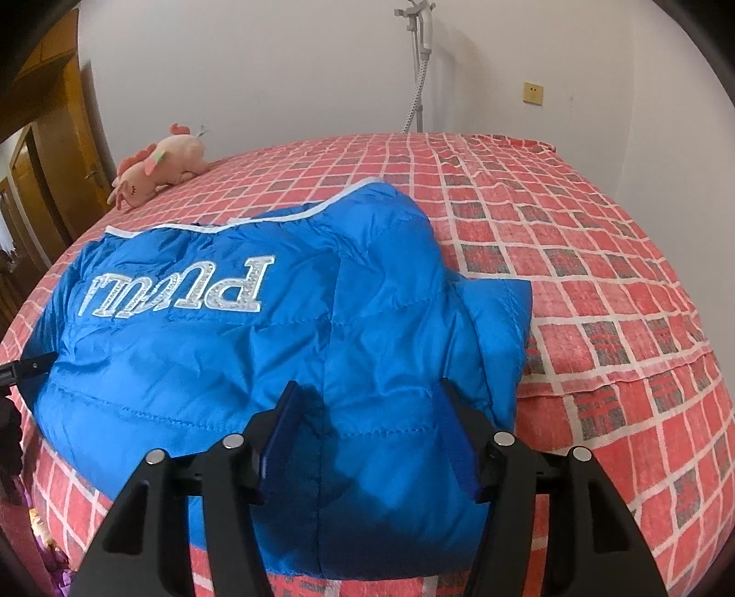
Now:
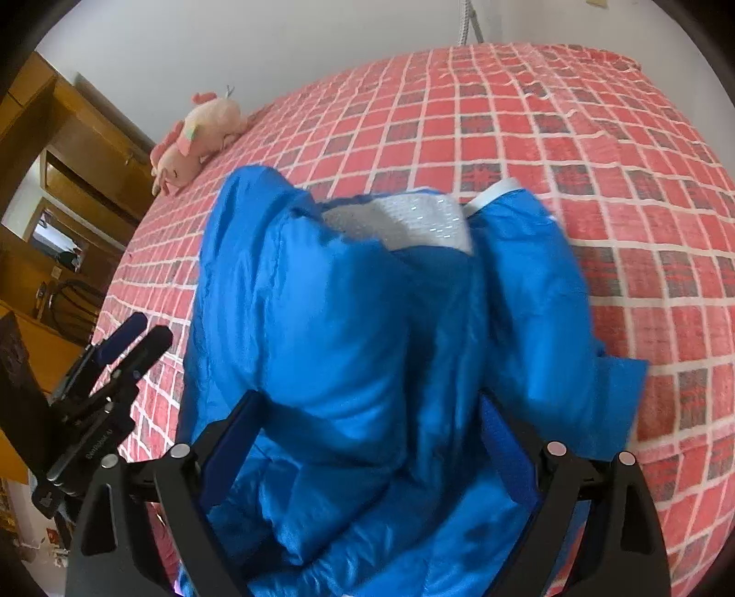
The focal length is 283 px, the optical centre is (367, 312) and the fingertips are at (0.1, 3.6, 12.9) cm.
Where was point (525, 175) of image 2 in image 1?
[428, 207]
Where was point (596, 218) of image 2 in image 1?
[485, 230]
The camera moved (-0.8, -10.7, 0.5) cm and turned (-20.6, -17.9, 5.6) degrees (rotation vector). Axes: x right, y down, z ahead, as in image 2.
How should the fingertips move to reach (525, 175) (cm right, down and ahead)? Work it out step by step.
Same point in image 1: (428, 207)
Lens distortion: too large to triangulate
Depth by eye ≈ 21.3 cm
Right of the camera ≈ 14.9 cm
Down from the camera ≈ -12.9 cm
Offset = (right, down, depth) - fingertips = (14.9, -12.9, 21.3) - (0.1, 3.6, 12.9) = (14.8, -16.5, 8.4) cm
Between the fingers? no
